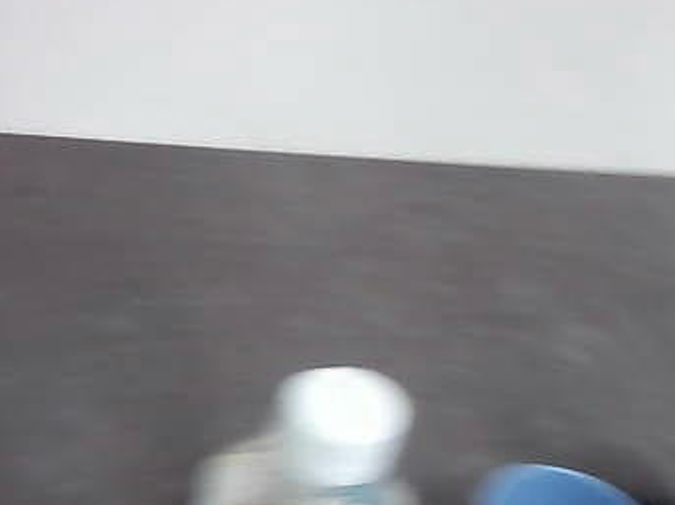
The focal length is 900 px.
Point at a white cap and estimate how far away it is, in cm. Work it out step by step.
Pixel: (343, 416)
Edges: (343, 367), (343, 484)
Apparent span = 484 - 367 = 117 px
Actual span: about 3.2 cm
Depth = focal length * actual span / apparent span = 900 * 3.2 / 117 = 24.6 cm
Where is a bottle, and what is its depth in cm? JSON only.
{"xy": [303, 490], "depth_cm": 24.4}
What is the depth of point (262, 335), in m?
0.595
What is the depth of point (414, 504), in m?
0.518
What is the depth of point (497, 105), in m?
0.847
